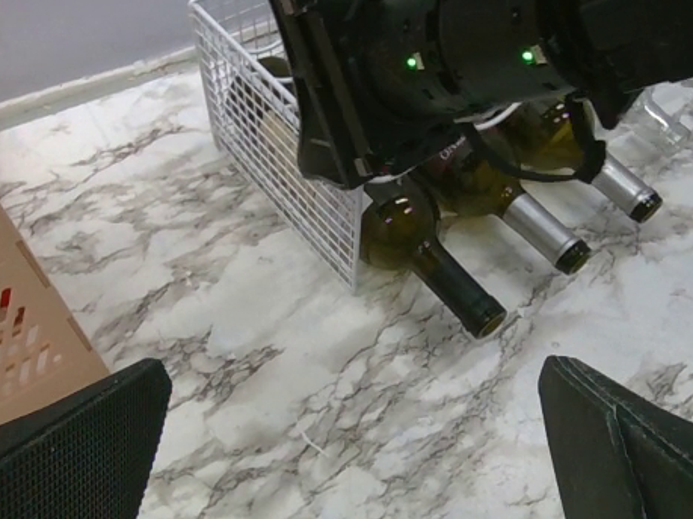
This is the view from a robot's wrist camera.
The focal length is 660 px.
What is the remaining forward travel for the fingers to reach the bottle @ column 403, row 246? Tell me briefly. Estimated 244 millimeters.
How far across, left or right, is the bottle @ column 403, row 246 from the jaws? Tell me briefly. Roughly 23 millimeters right for the bottle @ column 403, row 246.
